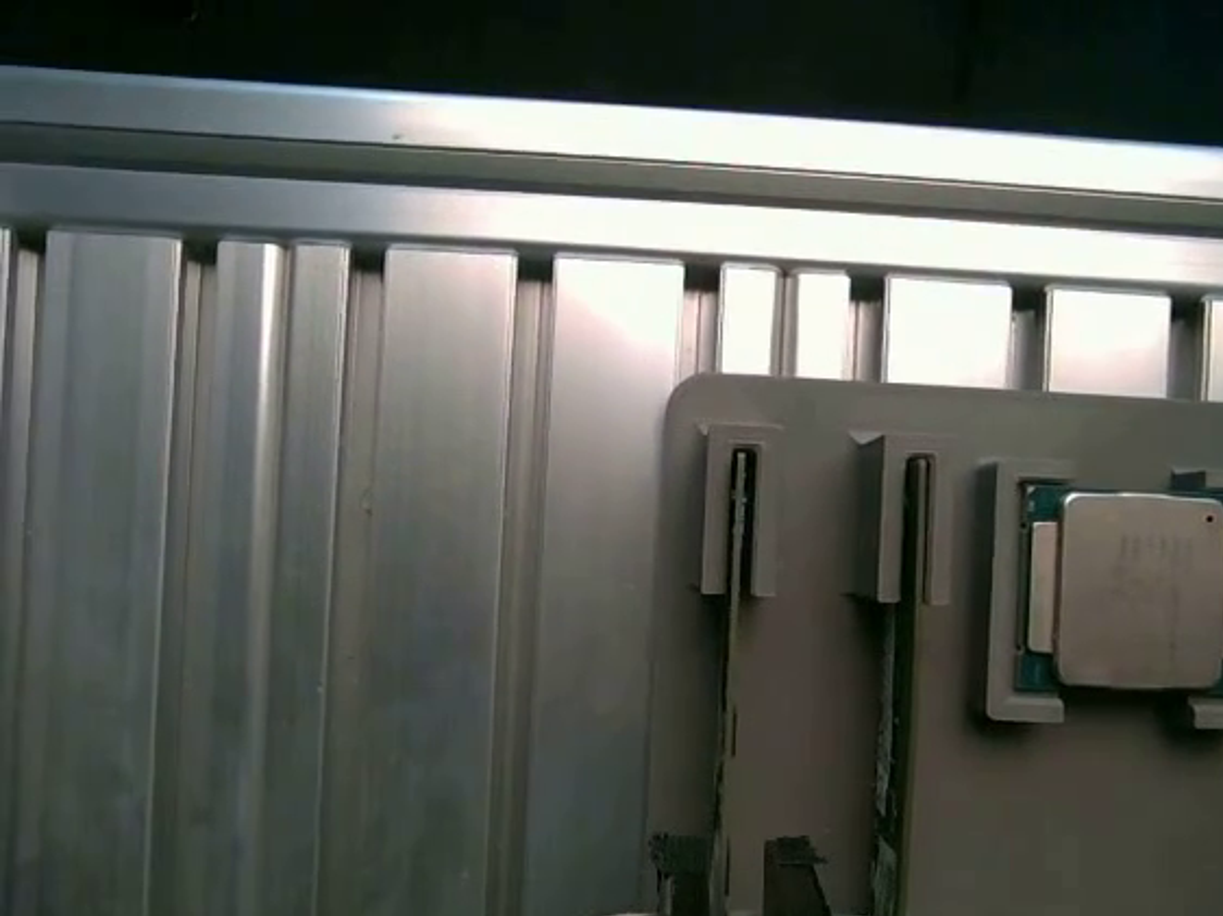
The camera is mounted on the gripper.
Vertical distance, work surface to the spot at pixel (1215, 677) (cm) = 2.0
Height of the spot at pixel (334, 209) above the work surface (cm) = 0.0
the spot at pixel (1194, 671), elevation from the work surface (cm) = 2.0
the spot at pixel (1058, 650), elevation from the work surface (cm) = 1.8
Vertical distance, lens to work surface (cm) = 20.1
